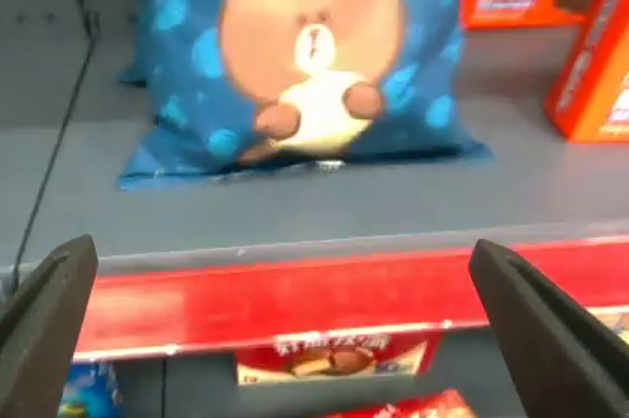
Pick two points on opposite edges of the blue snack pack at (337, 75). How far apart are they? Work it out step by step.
Real span ≈ 15.5 cm
Edges: (151, 94), (456, 63)
Apparent span = √((456 − 151)² + (94 − 63)²) = 307 px
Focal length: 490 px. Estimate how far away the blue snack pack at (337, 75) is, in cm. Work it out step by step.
Distance = focal length × real span ÷ apparent span = 490 × 15.5 ÷ 307 = 24.7 cm
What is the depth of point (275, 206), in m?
0.260
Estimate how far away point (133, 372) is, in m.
0.650
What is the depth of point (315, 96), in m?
0.235
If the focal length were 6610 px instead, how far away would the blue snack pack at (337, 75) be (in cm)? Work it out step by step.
Distance = focal length × real span ÷ apparent span = 6610 × 15.5 ÷ 307 = 333.7 cm
